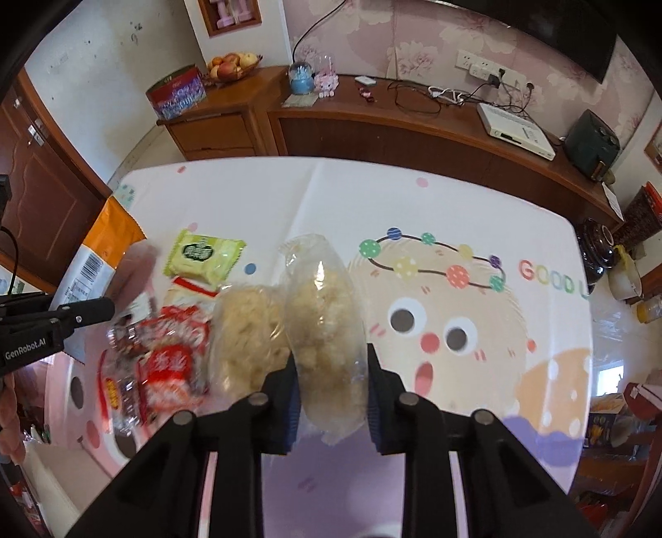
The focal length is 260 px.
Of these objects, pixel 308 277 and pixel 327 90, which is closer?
pixel 308 277

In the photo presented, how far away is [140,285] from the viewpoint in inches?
8.15

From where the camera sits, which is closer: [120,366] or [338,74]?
[120,366]

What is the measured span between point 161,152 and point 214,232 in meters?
1.909

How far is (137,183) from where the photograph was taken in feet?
0.898

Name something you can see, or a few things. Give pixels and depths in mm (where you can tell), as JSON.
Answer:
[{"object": "white box", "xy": [515, 130], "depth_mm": 654}, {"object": "red tin", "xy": [176, 97], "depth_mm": 619}, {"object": "door", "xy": [37, 174]}, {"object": "fruit bowl", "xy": [232, 66]}, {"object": "wooden sideboard", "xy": [414, 120], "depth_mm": 722}, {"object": "tablecloth", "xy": [455, 215], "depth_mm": 209}]

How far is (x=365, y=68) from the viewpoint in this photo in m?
0.846

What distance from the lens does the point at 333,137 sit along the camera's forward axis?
2.909 ft

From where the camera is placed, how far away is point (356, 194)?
0.733 ft

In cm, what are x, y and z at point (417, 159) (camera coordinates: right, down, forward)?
(33.5, -49.3, 86.9)

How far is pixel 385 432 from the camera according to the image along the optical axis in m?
0.067

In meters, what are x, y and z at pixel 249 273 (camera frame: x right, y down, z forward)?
(-0.068, -0.009, 0.201)

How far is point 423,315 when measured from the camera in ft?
0.585

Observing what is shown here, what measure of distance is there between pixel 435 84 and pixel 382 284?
47.05 inches

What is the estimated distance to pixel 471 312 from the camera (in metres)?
0.176

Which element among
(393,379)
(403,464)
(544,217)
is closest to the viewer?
(393,379)

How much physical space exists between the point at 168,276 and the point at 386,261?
20.1 cm

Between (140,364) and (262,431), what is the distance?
139mm
